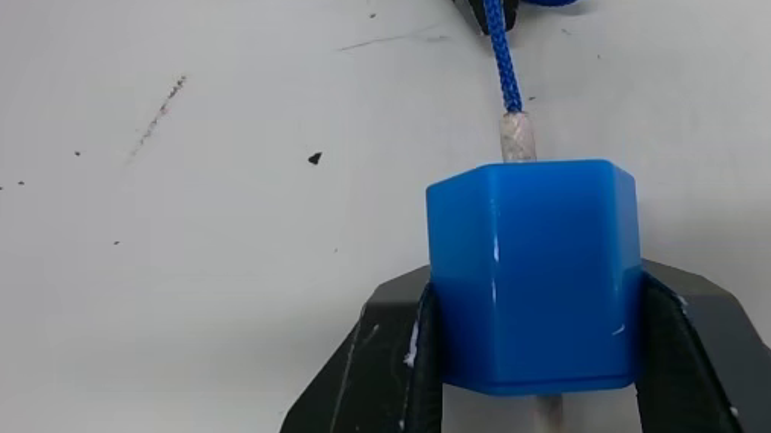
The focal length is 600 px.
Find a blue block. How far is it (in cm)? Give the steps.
Location: (533, 275)
Edge pixels: (528, 161), (543, 394)
Apparent size = √((543 − 528)² + (394 − 161)²) = 233 px
Physical size ≈ 3.1 cm
Depth = focal length × physical size ÷ apparent size = 600 × 3.1 ÷ 233 = 8.0 cm
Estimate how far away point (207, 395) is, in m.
0.103
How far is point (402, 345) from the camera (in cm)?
7.1
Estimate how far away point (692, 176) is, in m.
0.108
